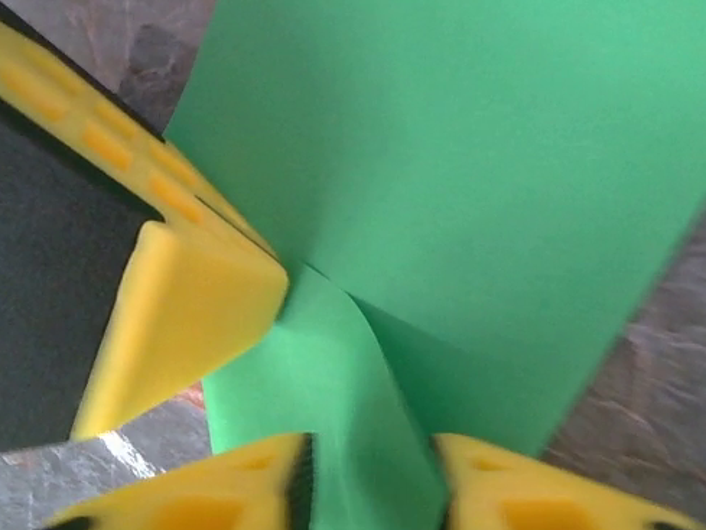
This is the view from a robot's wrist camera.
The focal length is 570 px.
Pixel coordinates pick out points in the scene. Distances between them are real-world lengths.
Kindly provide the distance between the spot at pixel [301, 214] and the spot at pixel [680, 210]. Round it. 0.06m
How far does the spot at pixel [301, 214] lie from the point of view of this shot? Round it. 0.11m
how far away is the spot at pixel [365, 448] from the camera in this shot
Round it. 0.10m
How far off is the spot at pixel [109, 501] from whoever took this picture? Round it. 0.07m
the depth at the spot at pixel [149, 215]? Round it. 0.07m
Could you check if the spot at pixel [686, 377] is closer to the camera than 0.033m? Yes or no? no
